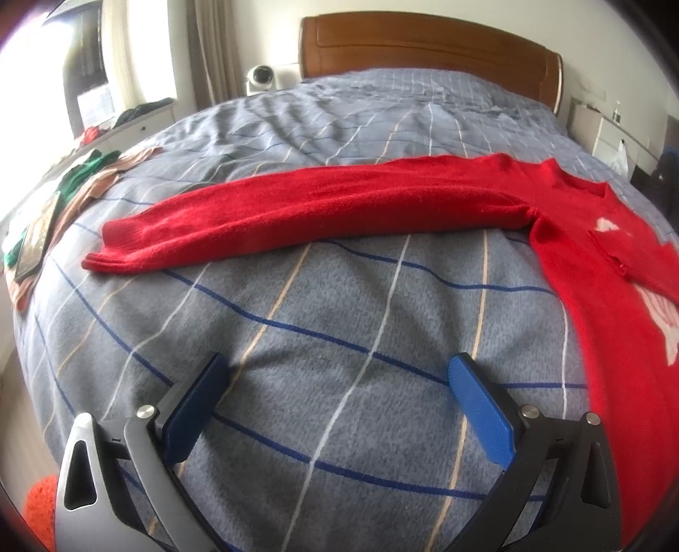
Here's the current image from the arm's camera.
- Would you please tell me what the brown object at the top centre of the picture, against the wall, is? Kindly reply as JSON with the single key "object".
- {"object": "wooden headboard"}
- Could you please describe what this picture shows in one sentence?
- A two-fingered gripper with blue pads is in front of a bed with a grey checked cover, on which a red knitted garment is spread out with one sleeve extended to the left.
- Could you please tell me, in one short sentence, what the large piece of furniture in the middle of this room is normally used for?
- It is normally used for sleeping and resting.
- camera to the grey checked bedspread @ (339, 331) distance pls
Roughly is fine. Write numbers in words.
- Four inches.
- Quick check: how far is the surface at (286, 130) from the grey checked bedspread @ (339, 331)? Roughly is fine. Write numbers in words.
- Thirteen inches.
